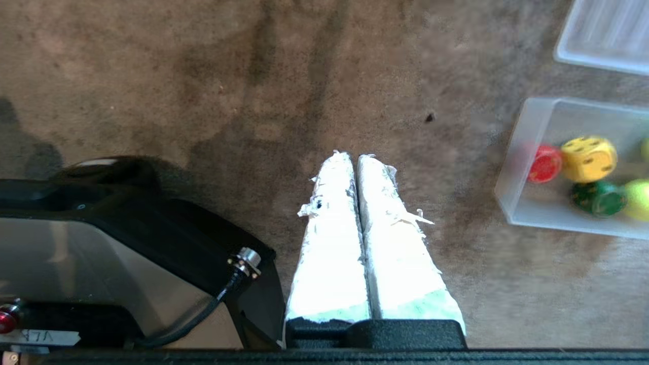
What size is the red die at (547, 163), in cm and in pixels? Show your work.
Physical size ≈ 5.1 cm
Edges: (541, 183), (553, 146)
Size in the image = √((553 - 541)² + (183 - 146)²) = 39 px
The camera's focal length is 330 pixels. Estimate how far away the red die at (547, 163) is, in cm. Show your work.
Depth = focal length × physical size / size in the image = 330 × 5.1 / 39 = 43.2 cm
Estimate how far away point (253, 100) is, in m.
0.47
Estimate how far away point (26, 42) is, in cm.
45.2
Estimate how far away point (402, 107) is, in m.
0.47
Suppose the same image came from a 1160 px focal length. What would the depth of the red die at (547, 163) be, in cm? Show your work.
Depth = focal length × physical size / size in the image = 1160 × 5.1 / 39 = 151.7 cm
